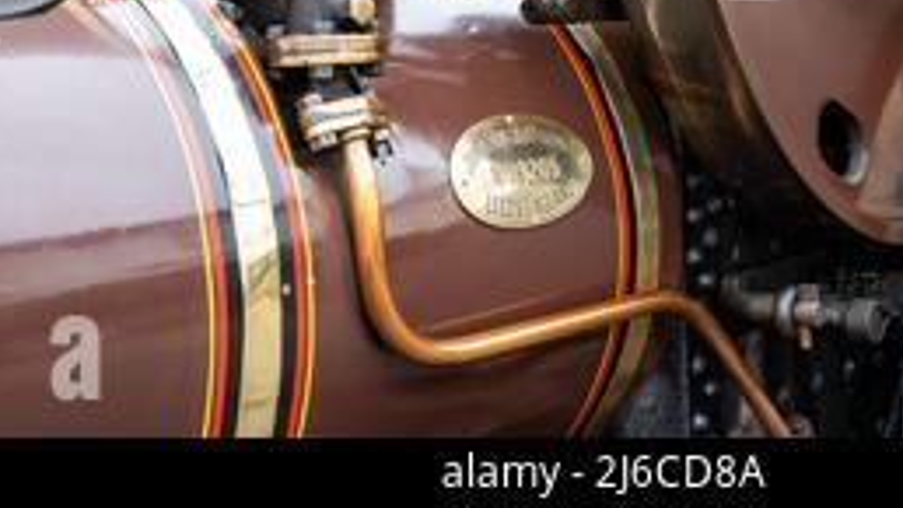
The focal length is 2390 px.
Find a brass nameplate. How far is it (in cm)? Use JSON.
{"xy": [519, 169], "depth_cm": 332.9}
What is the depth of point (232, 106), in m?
3.053
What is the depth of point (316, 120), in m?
3.044
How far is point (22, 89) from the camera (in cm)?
285.0
